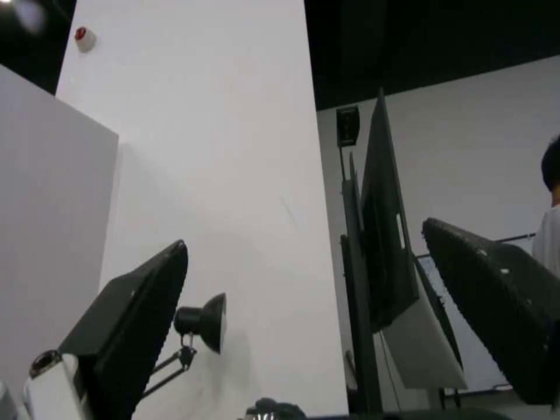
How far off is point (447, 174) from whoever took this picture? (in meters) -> I'd estimate 2.959 m.
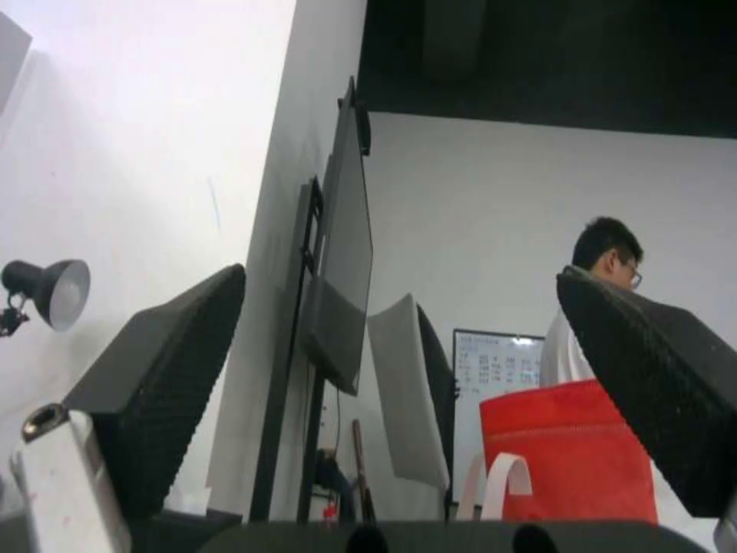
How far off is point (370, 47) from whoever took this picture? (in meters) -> I'd estimate 3.180 m.
